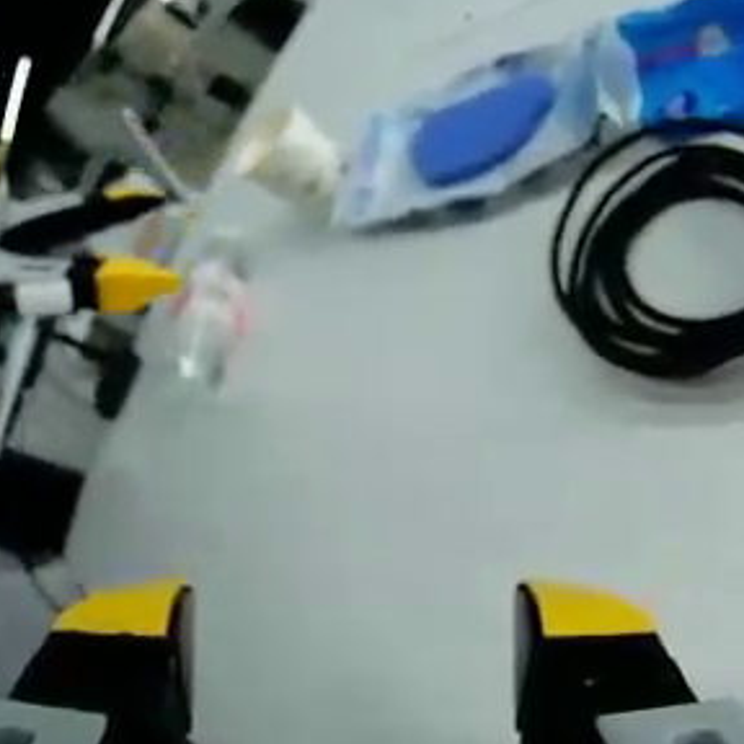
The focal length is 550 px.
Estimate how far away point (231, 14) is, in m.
2.952
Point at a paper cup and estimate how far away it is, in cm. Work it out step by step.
Pixel: (290, 156)
Edge pixels: (277, 195), (313, 123)
Span in the image = √((313 − 277)² + (195 − 123)²) = 80 px
Real span ≈ 5.9 cm
Distance from the camera = focal length × real span / span in the image = 550 × 5.9 / 80 = 40.6 cm
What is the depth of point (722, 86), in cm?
18.0
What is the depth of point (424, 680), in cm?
18.7
